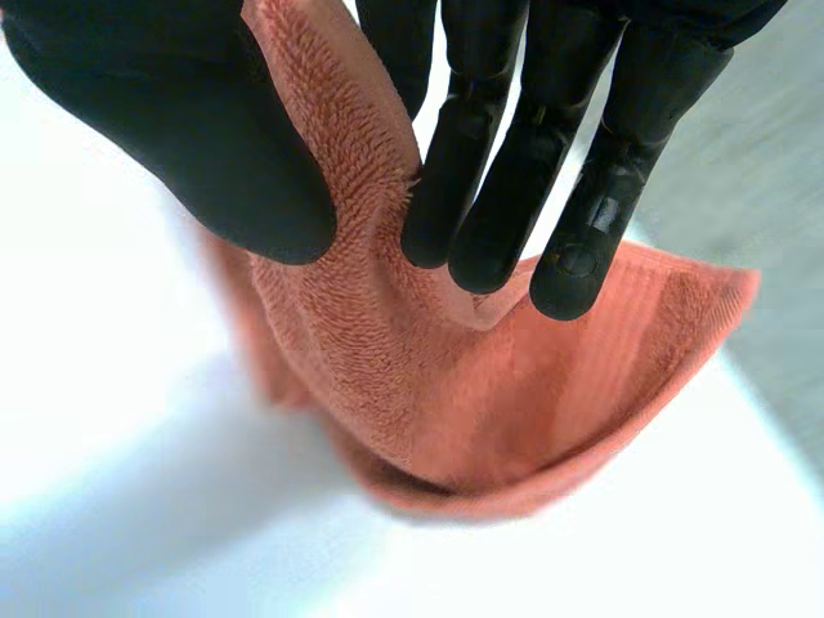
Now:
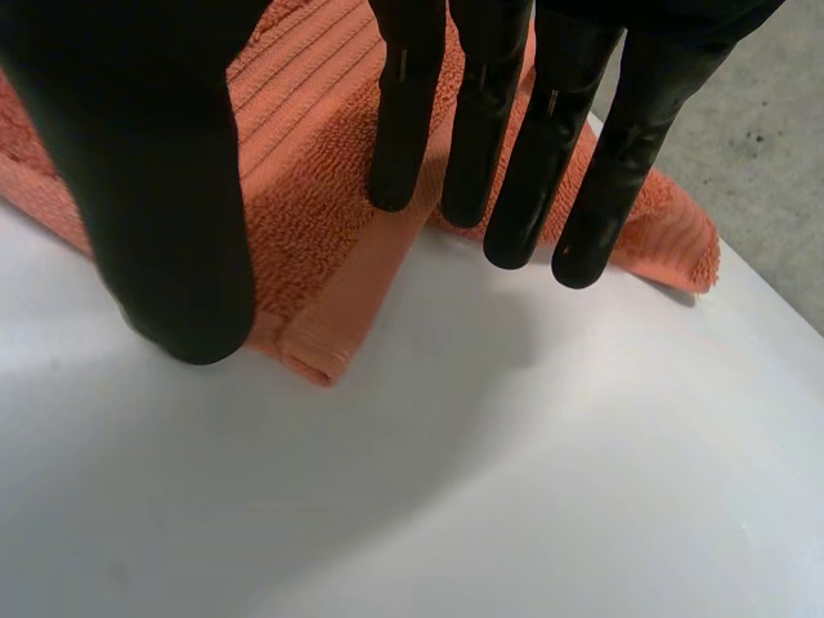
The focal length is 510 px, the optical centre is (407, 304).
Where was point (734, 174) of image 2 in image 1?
[709, 265]
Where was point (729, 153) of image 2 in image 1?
[708, 249]
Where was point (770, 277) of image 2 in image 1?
[724, 344]
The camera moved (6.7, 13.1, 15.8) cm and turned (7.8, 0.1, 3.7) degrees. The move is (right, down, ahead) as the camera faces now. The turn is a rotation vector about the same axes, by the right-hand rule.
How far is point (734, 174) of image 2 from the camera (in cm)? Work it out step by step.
Match in image 1: (709, 265)
Lens distortion: small
With the camera's turn undone = (709, 265) rotated by (-7.8, -0.1, -3.7) degrees = (706, 315)
Disparity in y = 315 − 174 = 141 px
Pixels from centre = 315 − 304 = 11 px
Depth = (focal length × move down − pixels from centre × move ahead) / disparity = (510 × 13.1 − 11 × 15.8) / 141 = (6681 − 173.8) / 141 = 6507.2 / 141 = 46.2 cm
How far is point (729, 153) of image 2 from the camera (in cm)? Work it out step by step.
Match in image 1: (708, 249)
Lens distortion: small
With the camera's turn undone = (708, 249) rotated by (-7.8, -0.1, -3.7) degrees = (703, 300)
Disparity in y = 300 − 153 = 147 px
Pixels from centre = 300 − 304 = -4 px
Depth = (focal length × move down − pixels from centre × move ahead) / disparity = (510 × 13.1 − (-4) × 15.8) / 147 = (6681 − (-63.2)) / 147 = 6744.2 / 147 = 45.9 cm
